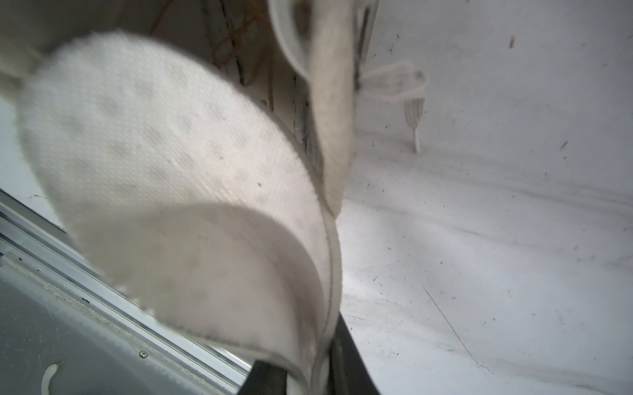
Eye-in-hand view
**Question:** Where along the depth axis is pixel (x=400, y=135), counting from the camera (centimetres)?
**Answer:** 13.5 cm

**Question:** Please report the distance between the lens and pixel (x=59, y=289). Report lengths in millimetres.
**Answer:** 244 mm

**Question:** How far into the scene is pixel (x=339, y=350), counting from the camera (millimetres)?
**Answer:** 71 mm

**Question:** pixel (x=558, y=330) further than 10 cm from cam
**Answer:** Yes

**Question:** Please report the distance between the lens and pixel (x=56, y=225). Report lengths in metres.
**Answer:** 0.214 m

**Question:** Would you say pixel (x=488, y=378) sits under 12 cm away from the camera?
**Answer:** No

